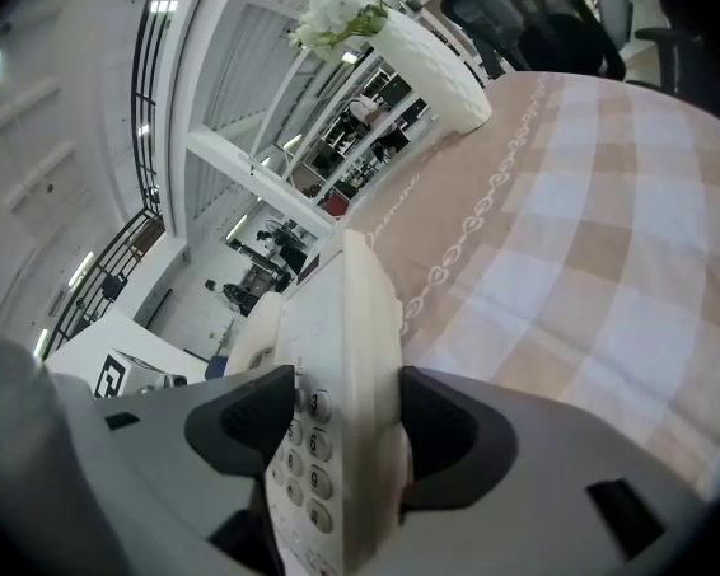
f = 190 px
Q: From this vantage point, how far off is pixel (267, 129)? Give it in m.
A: 1.33 meters
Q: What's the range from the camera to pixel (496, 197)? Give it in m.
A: 0.13 meters
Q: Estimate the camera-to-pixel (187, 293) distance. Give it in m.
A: 3.25 meters
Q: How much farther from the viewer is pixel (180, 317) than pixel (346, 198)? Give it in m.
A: 0.76 meters
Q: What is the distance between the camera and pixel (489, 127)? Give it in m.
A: 0.16 meters
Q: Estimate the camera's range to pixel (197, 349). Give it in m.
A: 3.15 meters
